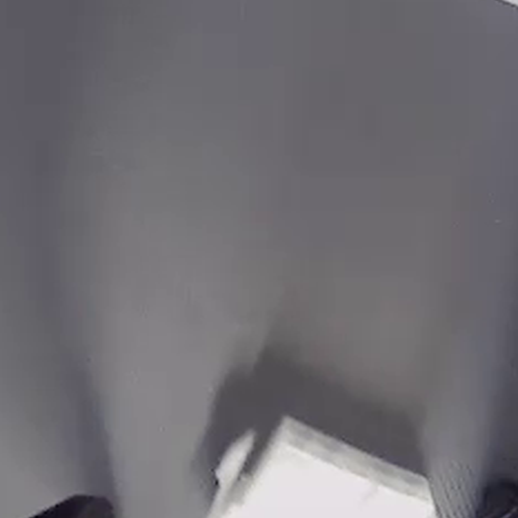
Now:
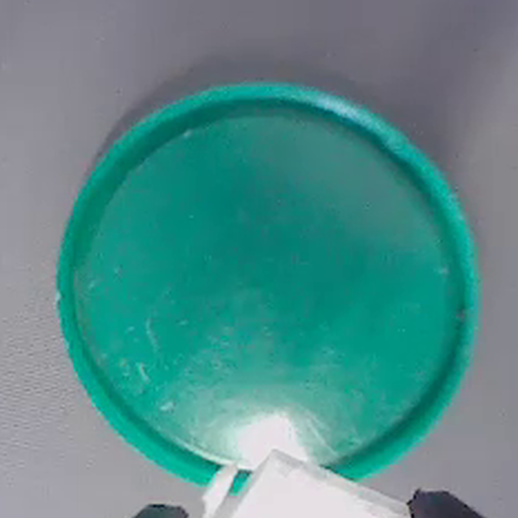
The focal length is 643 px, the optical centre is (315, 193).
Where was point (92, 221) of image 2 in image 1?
out of view
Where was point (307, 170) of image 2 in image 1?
out of view
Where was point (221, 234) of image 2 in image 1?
out of view
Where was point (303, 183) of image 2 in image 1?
out of view
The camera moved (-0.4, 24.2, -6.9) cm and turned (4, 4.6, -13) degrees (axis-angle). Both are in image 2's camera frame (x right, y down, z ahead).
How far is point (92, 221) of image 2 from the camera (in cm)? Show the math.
Match in image 1: out of view, so can't triangulate
Estimated depth ≈ 12.4 cm
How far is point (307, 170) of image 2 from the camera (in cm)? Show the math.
Match in image 1: out of view, so can't triangulate
Estimated depth ≈ 13.0 cm
